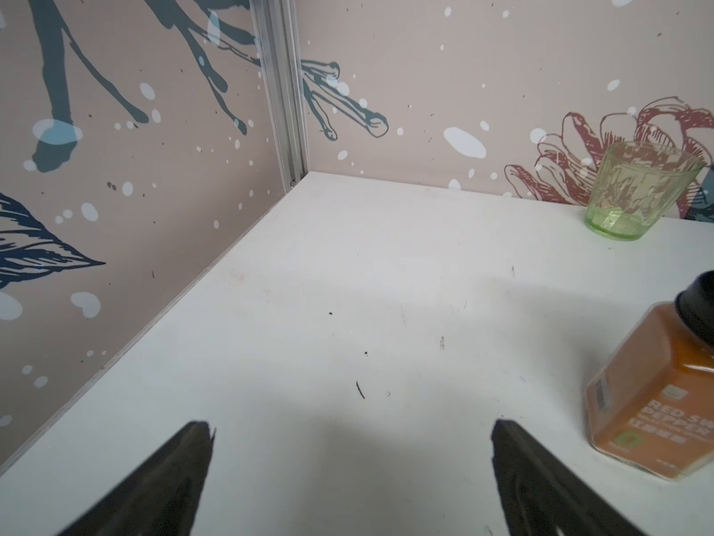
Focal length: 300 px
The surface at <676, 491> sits 16.8 centimeters from the camera.
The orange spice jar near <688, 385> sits 13.3 centimeters from the camera.
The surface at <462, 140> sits 43.1 centimeters from the camera.
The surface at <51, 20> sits 20.8 centimeters from the camera.
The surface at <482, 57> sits 37.6 centimeters from the camera.
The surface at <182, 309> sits 27.6 centimeters from the camera.
